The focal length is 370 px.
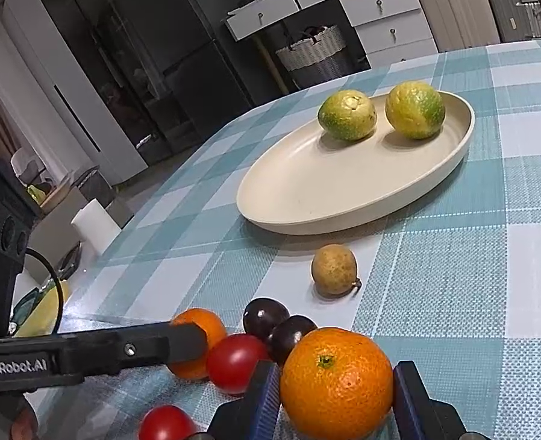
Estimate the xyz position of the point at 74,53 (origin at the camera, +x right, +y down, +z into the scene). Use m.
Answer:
(-1.814, -1.556, 2.771)

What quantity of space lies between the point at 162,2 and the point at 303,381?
2.607m

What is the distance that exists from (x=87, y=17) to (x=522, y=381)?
348.1 centimetres

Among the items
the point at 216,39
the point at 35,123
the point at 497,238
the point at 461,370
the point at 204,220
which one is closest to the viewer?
the point at 461,370

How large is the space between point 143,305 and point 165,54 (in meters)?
2.500

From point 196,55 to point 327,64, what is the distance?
886mm

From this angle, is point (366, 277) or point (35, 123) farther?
point (35, 123)

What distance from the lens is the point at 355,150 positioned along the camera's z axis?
0.303 meters

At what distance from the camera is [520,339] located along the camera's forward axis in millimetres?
112

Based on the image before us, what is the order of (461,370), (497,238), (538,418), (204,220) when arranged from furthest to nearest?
(204,220)
(497,238)
(461,370)
(538,418)

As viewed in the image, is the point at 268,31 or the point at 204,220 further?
the point at 268,31

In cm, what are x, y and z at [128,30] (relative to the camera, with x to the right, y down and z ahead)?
(-108.6, -141.8, 233.7)

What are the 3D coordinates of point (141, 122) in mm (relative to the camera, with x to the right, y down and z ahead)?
(-1157, -887, 3091)

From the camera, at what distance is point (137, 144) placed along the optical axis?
3263 millimetres

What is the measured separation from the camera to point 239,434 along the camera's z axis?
8.0cm

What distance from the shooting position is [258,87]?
2.370 metres

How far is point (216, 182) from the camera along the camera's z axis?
0.448 m

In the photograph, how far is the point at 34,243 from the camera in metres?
1.056

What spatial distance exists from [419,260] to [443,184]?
0.219ft

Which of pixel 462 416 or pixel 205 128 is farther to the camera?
pixel 205 128

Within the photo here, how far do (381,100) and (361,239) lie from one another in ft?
0.572

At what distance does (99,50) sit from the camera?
2.718 metres

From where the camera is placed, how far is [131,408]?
0.702ft
